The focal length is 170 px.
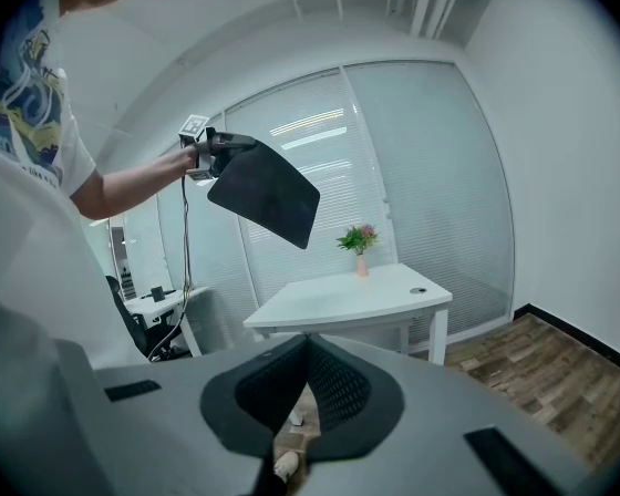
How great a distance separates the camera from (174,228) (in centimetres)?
161.2

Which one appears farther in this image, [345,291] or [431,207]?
[431,207]

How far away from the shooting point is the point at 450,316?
104.7cm

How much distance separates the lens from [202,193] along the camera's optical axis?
1.471 metres

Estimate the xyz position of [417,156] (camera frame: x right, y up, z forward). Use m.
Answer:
(0.779, 0.666, 1.005)

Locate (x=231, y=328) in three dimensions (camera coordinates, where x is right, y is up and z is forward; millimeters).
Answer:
(-806, -825, 1539)

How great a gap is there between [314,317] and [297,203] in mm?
432

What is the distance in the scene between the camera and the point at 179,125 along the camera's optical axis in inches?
59.13

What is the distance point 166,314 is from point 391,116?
266.6 centimetres

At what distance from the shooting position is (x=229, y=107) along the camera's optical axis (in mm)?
1334

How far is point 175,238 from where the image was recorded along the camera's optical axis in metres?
1.618

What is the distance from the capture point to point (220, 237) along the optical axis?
1.451 meters

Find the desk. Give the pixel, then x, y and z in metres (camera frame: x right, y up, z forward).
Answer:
(344, 293), at (0.171, -0.225, 0.794)

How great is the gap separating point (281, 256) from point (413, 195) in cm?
108.0

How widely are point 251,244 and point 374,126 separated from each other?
1.345m

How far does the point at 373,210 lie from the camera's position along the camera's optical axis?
1118mm

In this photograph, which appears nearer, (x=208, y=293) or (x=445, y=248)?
(x=445, y=248)

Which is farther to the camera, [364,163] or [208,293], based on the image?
[208,293]
